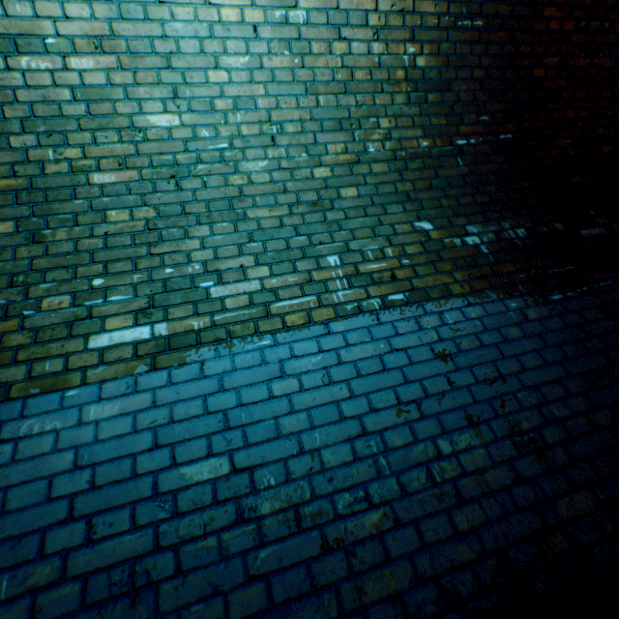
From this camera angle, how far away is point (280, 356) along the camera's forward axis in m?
1.65

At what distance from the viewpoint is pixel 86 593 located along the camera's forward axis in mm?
1090

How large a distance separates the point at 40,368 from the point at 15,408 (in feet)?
0.64

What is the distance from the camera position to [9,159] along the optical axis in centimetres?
190

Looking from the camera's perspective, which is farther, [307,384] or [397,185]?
[397,185]

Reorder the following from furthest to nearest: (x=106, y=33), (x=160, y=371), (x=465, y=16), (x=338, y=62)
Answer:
(x=465, y=16)
(x=338, y=62)
(x=106, y=33)
(x=160, y=371)

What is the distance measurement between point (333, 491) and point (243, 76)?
2.66 metres

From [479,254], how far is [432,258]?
0.36 meters

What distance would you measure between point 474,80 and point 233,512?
11.6 feet

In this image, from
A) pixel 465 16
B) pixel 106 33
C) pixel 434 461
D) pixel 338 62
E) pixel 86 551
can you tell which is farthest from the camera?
pixel 465 16

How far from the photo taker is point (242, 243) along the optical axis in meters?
2.01

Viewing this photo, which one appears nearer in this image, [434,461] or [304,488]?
[304,488]

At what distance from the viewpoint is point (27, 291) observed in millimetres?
1687

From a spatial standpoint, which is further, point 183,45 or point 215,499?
point 183,45

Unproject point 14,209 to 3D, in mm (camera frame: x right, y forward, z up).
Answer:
(-1764, 1854, 599)

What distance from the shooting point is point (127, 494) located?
1259 mm

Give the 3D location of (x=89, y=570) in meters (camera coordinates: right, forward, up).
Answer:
(-0.80, 1.12, -0.95)

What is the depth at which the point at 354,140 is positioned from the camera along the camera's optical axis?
2.40 m

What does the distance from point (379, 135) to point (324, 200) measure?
77cm

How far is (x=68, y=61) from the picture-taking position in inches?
76.9

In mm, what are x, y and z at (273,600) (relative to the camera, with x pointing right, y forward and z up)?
(-131, 1122, -1054)

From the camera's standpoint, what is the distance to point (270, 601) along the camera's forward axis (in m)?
1.12

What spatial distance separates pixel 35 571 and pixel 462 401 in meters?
1.90
